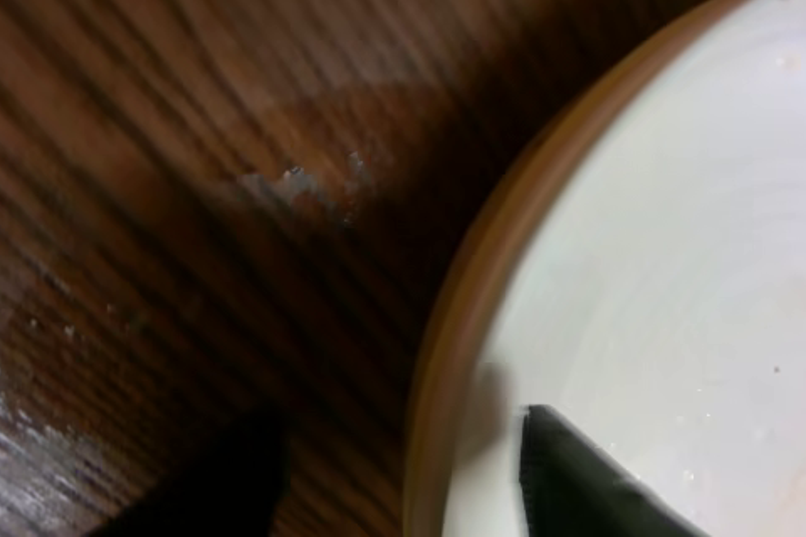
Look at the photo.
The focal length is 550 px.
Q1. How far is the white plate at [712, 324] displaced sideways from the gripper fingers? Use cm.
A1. 7.6 cm to the right.

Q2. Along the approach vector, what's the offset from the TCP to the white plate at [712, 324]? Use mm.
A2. 37 mm.

